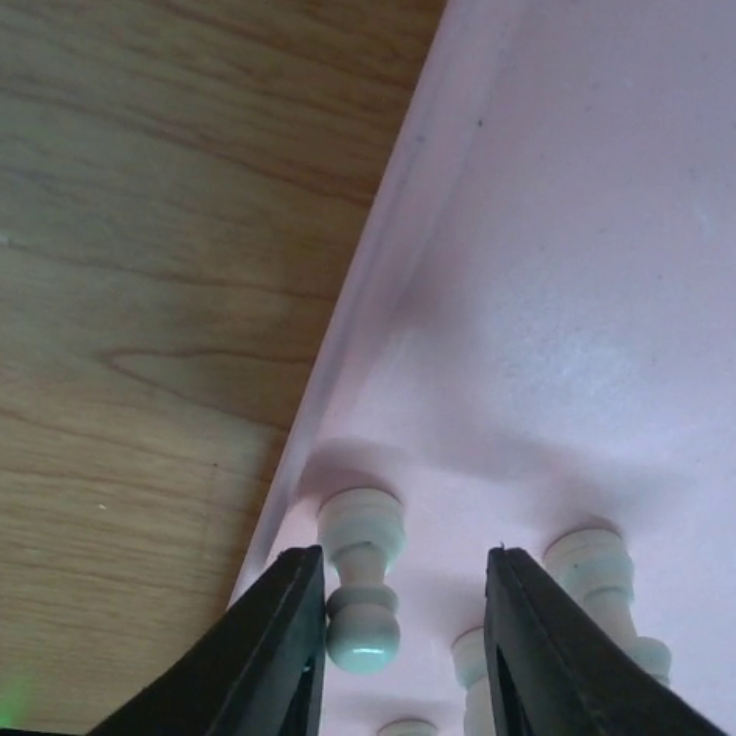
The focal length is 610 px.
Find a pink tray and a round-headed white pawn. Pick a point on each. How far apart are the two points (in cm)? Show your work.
Pink tray: at (621, 308), depth ≈ 9.0 cm
Round-headed white pawn: at (363, 537), depth ≈ 10.2 cm
Offset across the image ≈ 5.4 cm
Depth offset = 10.2 - 9.0 = 1.2 cm
Straight-line distance = √(offset across the image² + depth offset²) = √(5.4² + 1.2²) = 5.5 cm
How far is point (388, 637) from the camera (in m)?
0.09
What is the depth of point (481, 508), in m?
0.11
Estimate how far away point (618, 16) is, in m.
0.07
